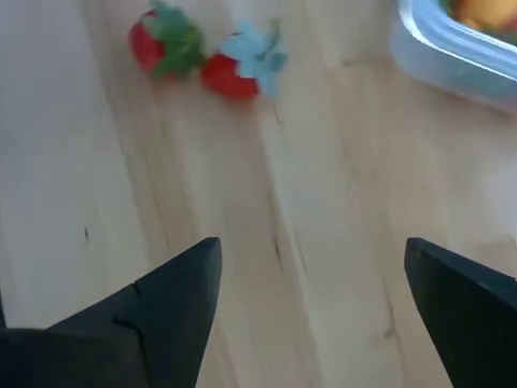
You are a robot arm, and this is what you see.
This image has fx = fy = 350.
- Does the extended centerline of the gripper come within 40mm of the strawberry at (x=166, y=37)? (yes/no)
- No
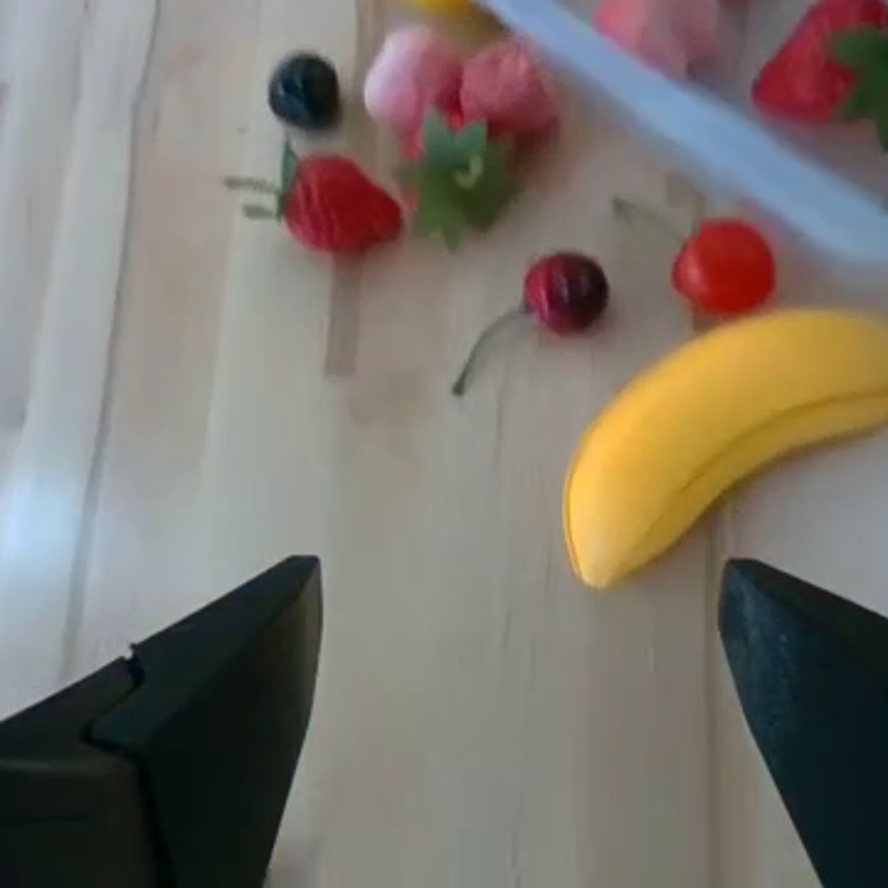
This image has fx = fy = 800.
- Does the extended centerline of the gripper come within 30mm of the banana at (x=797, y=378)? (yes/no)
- No
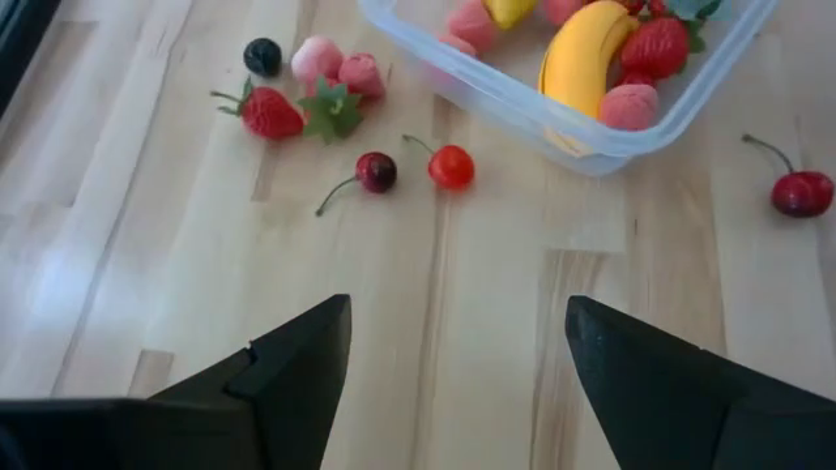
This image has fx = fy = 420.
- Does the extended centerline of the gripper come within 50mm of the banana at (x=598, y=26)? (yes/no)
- No
